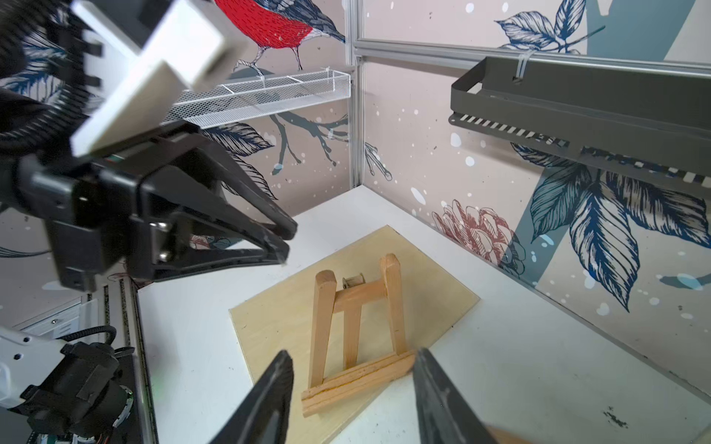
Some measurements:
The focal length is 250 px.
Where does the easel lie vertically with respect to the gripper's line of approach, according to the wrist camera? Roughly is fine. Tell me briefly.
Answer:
Should be 0.30 meters down.
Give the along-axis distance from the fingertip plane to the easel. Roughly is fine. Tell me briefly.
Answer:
Close to 0.19 meters.
